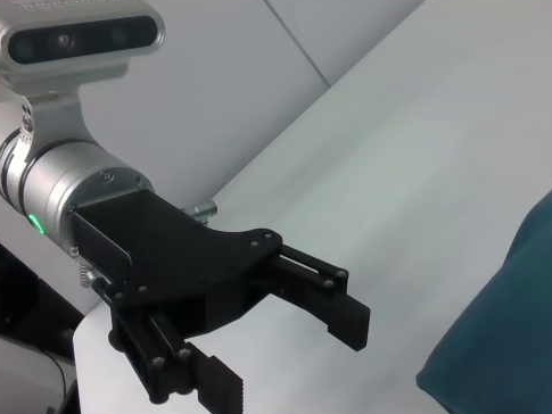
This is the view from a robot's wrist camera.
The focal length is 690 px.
Question: I'd like to know the distance between pixel (x=220, y=18) and pixel (x=274, y=345). Give it in millimetres. Just the number.
Answer: 426

Question: How far off is pixel (x=194, y=321) from pixel (x=225, y=81)? Give it in millimetres. Just the number.
Answer: 556

Question: Compute the depth of pixel (x=194, y=321) in camera coordinates. Give it in millimetres. Just the number.
Answer: 290

Question: What's the distance from my viewpoint to pixel (x=260, y=26)? Give it in millimetres. Just the number.
Answer: 803

Question: Now find how far pixel (x=182, y=199) is from pixel (x=414, y=172). Give it in millimetres. Just the number.
Answer: 364

